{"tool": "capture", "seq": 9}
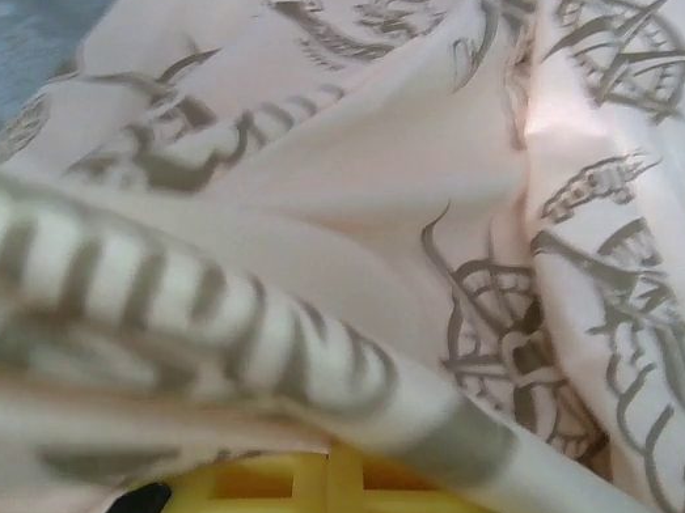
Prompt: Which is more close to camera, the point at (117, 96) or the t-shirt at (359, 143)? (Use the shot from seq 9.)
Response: the t-shirt at (359, 143)

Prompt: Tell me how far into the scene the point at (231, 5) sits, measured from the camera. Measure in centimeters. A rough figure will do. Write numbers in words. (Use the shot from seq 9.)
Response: twenty-four centimetres

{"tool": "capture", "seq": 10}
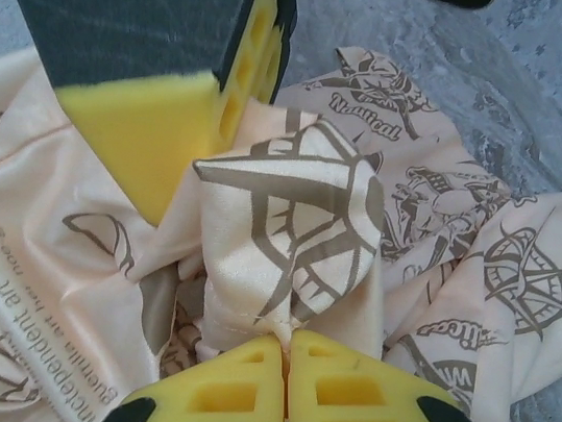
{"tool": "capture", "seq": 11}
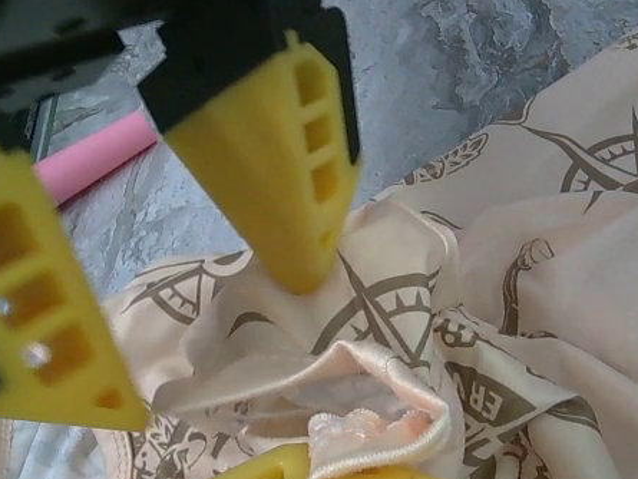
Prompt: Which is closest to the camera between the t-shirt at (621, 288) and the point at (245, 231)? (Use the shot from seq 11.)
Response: the point at (245, 231)

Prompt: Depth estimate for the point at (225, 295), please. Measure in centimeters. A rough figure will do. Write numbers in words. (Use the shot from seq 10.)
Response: nine centimetres

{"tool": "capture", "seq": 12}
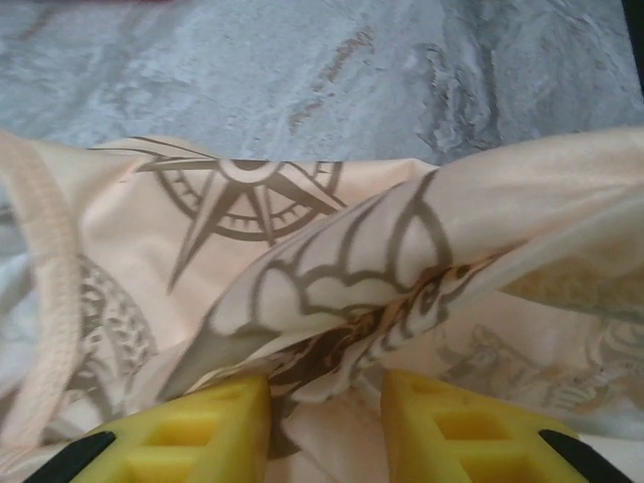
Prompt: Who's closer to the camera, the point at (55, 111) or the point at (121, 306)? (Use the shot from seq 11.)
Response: the point at (121, 306)

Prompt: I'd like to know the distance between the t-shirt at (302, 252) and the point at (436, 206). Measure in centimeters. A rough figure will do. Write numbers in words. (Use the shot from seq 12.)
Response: three centimetres

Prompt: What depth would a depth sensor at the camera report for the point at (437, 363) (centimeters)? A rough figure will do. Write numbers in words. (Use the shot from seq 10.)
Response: twenty-one centimetres

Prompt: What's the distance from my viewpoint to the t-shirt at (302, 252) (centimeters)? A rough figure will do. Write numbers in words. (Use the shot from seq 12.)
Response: eight centimetres

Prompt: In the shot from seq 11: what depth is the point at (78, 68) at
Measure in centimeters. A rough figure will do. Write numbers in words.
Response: thirteen centimetres

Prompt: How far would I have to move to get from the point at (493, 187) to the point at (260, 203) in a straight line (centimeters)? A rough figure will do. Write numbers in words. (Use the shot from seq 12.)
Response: ten centimetres

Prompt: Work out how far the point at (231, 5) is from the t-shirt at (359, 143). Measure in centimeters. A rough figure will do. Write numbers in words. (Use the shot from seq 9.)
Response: thirteen centimetres

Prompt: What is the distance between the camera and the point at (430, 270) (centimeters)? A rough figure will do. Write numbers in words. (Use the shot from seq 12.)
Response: seven centimetres

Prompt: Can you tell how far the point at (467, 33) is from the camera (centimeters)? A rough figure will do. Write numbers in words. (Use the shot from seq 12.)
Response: thirty-three centimetres

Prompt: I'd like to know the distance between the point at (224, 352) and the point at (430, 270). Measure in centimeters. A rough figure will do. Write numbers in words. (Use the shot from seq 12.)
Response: four centimetres

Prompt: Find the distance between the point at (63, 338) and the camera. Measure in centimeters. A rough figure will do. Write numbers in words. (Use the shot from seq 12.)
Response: thirteen centimetres

